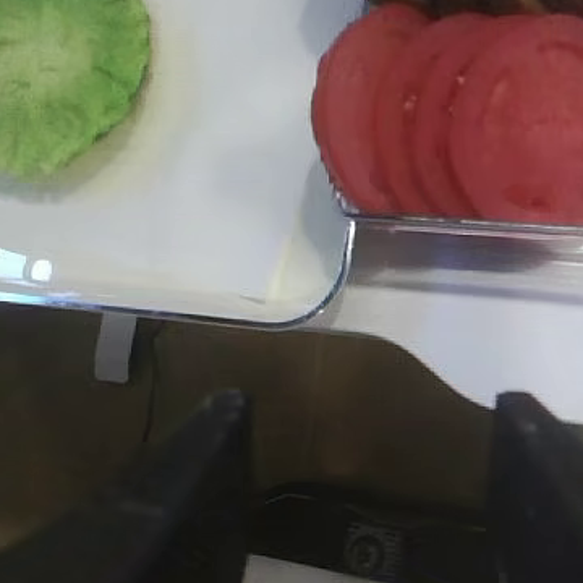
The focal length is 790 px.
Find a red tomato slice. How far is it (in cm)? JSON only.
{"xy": [551, 110], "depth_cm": 29.0}
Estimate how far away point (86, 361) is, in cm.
132.6
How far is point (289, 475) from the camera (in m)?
1.190
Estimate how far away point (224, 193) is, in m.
0.359
